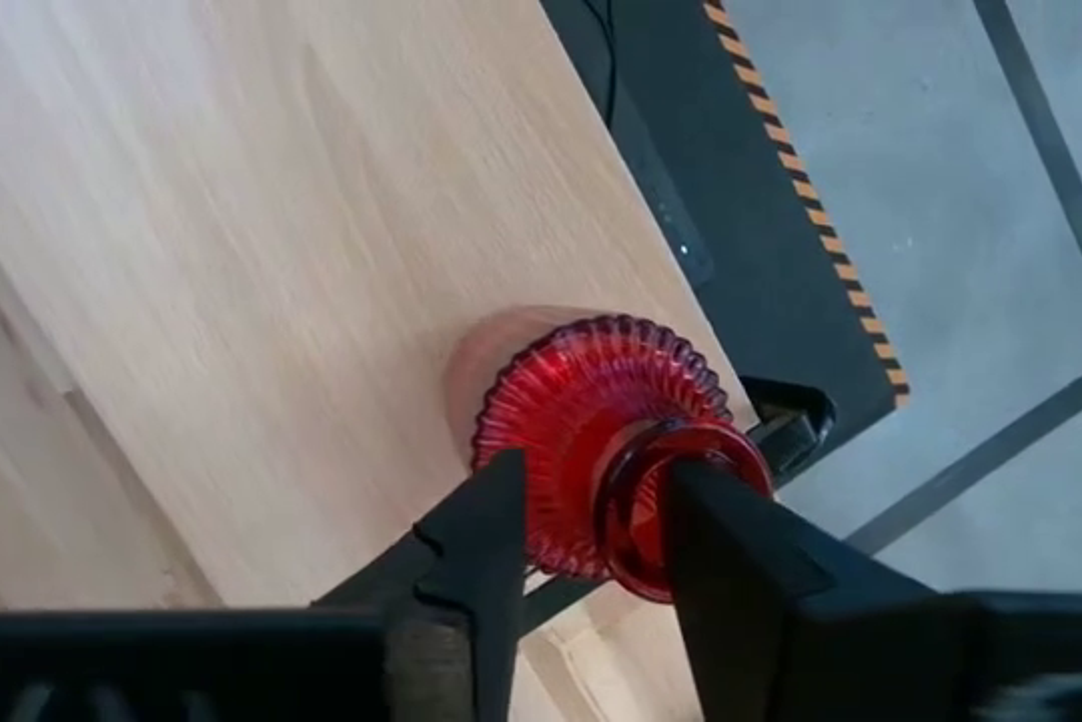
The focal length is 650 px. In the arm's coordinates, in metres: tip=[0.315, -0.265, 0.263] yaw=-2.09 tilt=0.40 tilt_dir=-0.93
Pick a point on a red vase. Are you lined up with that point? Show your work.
Red vase: pixel (604, 398)
Spot straight below the gripper: (572, 457)
Offset right in the picture ≈ 0.007 m
Offset up in the picture ≈ 0.011 m
Picture right, in the arm's axes = (cos(yaw), sin(yaw)) = (cos(-2.09), sin(-2.09)) = (-0.496, -0.868)
Picture up, in the arm's axes = (-sin(yaw), cos(yaw)) = (0.868, -0.496)
Move = offset right × picture right + offset up × picture up = 0.007 × (-0.496, -0.868) + 0.011 × (0.868, -0.496) = (0.006, -0.012) m
Target = tip + move = (0.315, -0.265) + (0.006, -0.012) = (0.321, -0.277) m
Distance to move = √(0.006² + (-0.012)²) = 0.013 m
Lined up (within 0.02 m)? 0.013 < 0.02, so yes
